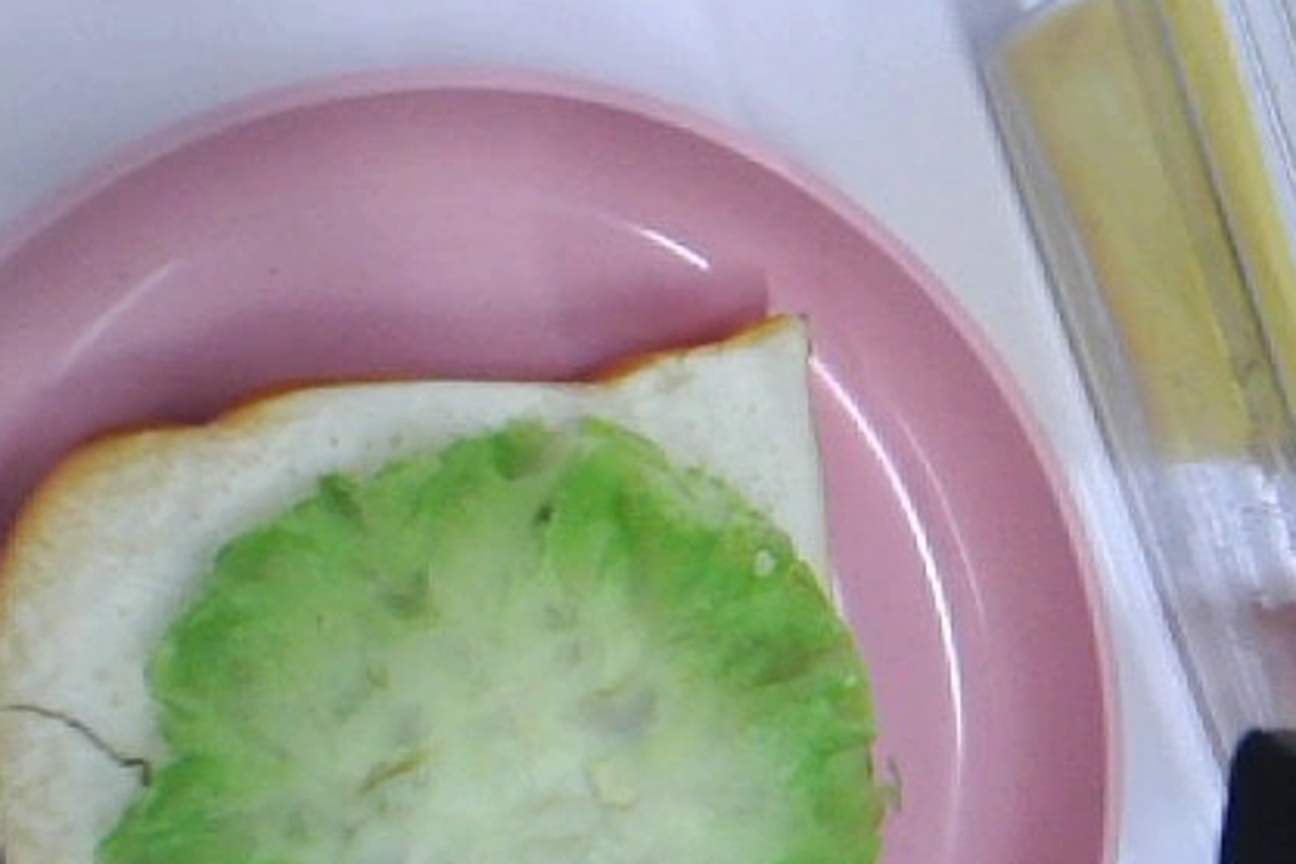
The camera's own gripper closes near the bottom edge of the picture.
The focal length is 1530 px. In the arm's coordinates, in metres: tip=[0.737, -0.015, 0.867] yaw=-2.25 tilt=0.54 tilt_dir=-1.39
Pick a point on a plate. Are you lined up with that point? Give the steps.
Plate: at (439, 225)
Where the gripper would land: (328, 691)
Error right in the picture ≈ 0.021 m
Error up in the picture ≈ 0.071 m
Picture right, in the arm's axes = (cos(yaw), sin(yaw)) = (cos(-2.25), sin(-2.25)) = (-0.628, -0.778)
Picture up, in the arm's axes = (-sin(yaw), cos(yaw)) = (0.778, -0.628)
Move = error right × picture right + error up × picture up = 0.021 × (-0.628, -0.778) + 0.071 × (0.778, -0.628) = (0.042, -0.061) m
New position = tip + move = (0.737, -0.015) + (0.042, -0.061) = (0.779, -0.076) m
Distance to move = √(0.042² + (-0.061)²) = 0.074 m
Lined up (within 0.02 m)? 0.074 ≥ 0.02, so no
